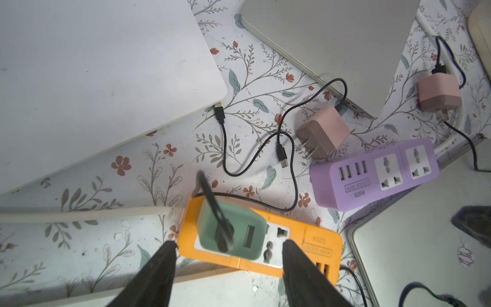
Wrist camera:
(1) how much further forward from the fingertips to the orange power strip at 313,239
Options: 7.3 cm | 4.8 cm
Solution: 4.8 cm
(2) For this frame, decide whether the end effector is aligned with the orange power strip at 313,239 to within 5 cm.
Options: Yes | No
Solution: No
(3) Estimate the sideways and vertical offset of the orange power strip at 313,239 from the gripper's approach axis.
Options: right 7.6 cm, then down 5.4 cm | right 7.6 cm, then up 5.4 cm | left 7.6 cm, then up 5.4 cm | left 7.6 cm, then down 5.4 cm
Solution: right 7.6 cm, then down 5.4 cm
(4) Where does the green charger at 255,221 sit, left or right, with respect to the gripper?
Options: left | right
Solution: right
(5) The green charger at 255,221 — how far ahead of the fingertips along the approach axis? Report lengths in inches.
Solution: 0.6 in
